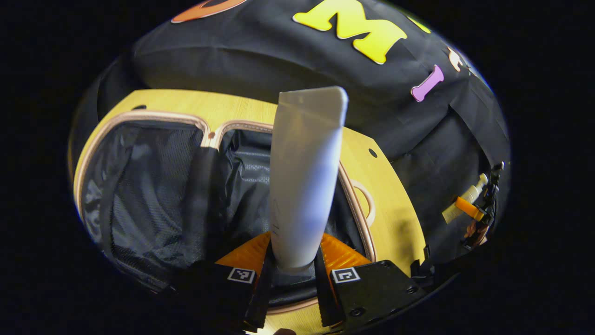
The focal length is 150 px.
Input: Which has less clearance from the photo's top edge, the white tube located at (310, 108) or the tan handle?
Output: The white tube.
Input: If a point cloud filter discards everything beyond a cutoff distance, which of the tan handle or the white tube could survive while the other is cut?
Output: The white tube.
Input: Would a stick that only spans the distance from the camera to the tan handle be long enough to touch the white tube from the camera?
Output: Yes.
